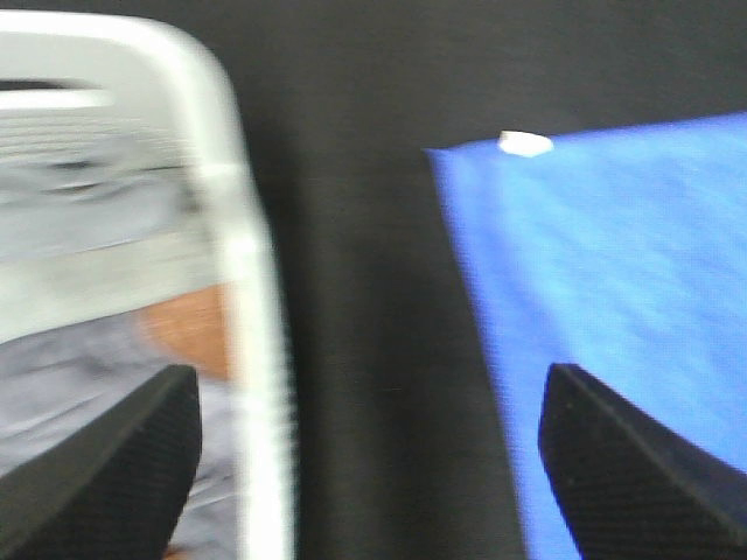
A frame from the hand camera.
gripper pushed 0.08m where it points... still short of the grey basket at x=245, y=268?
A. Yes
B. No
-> A
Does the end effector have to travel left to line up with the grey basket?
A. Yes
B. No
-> A
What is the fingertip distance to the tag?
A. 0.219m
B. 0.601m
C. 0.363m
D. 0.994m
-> C
